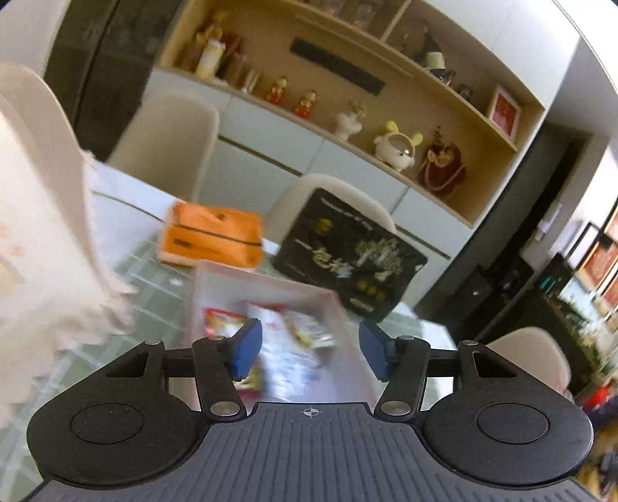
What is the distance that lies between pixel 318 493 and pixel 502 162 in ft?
5.05

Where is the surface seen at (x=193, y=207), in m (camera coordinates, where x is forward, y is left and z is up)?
(0.374, 0.159, 0.066)

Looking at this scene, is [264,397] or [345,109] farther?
[345,109]

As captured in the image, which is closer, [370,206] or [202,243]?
[202,243]

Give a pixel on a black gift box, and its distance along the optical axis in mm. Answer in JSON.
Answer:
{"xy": [347, 254], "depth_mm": 484}

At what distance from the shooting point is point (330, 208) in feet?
1.52

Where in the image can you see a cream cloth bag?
(46, 231)

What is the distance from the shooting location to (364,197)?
0.86 meters

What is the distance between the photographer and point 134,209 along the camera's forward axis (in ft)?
1.42

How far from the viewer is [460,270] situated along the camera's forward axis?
9.496ft

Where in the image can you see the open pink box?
[270,276]

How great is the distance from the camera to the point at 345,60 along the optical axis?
113.0 centimetres

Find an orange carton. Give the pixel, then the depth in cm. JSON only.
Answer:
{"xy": [212, 239], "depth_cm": 38.0}

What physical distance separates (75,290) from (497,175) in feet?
5.11

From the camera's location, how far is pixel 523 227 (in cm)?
261.6

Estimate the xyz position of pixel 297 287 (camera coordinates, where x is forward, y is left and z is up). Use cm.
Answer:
(38.7, 1.6, -4.2)

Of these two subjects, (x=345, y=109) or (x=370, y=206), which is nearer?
(x=370, y=206)

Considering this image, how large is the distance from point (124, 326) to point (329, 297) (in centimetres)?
27.2

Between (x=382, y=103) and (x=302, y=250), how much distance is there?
1.09m

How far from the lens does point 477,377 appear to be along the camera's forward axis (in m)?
0.07

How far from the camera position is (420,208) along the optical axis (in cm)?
121.6
